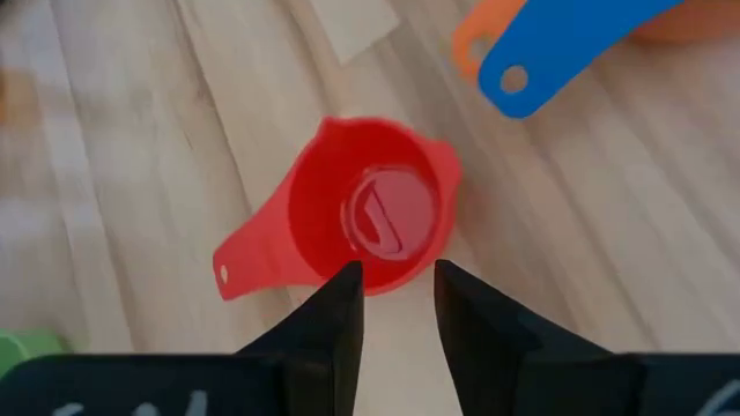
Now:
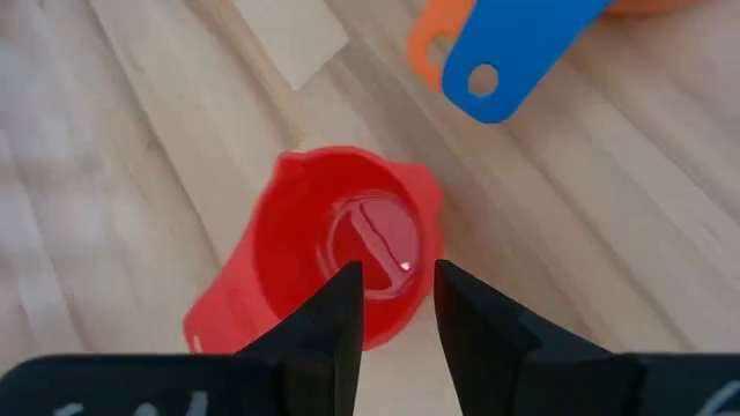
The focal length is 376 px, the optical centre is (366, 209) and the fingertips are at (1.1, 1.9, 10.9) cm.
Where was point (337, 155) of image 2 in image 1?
[375, 125]
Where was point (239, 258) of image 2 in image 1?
[272, 208]
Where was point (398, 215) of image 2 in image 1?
[418, 189]
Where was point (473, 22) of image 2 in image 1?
[515, 27]
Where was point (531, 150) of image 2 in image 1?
[545, 148]
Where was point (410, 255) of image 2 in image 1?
[424, 228]
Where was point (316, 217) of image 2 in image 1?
[346, 179]
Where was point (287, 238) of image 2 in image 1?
[319, 193]
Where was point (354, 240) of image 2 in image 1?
[375, 206]
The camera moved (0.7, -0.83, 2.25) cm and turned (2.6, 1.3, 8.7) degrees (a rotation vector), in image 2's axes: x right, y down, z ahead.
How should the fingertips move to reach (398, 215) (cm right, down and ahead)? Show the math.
Match in image 1: (418, 189)
Lens distortion: small
Corrected for the turn = (418, 189) rotated by (-2.6, -1.3, -8.7) degrees = (407, 199)
Parallax in y = 199 - 215 = -16 px
Pixels from centre = 199 - 209 = -10 px
Depth = (focal length · move down - pixels from centre · move ahead) / parallax = (376 · (-0.83) - (-10) · 2.25) / (-16) = (-312.08 - (-22.5)) / (-16) = -289.58 / (-16) = 18.1 cm
Right of the camera = (x - centre x) · depth / focal length = (398 - 366) · 18.1 / 376 = 1.5 cm
Down from the camera = (y - centre y) · depth / focal length = (215 - 209) · 18.1 / 376 = 0.3 cm
Offset = (right, down, depth) - fingertips = (1.5, 0.3, 18.1) - (1.1, 1.9, 10.9) = (0.4, -1.6, 7.2) cm
Between the fingers? no
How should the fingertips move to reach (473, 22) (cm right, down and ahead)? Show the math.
Match in image 1: (515, 27)
Lens distortion: small
Corrected for the turn = (515, 27) rotated by (-2.6, -1.3, -8.7) degrees = (475, 30)
Parallax in y = 30 - 22 = 8 px, too small to triangulate
Estimated depth ≈ 12.1 cm
Right of the camera = (x - centre x) · depth / focal length = (473 - 366) · 12.1 / 376 = 3.4 cm
Down from the camera = (y - centre y) · depth / focal length = (22 - 209) · 12.1 / 376 = -6.0 cm
Offset = (right, down, depth) - fingertips = (3.4, -6.0, 12.1) - (1.1, 1.9, 10.9) = (2.3, -7.9, 1.2) cm
Between the fingers? no
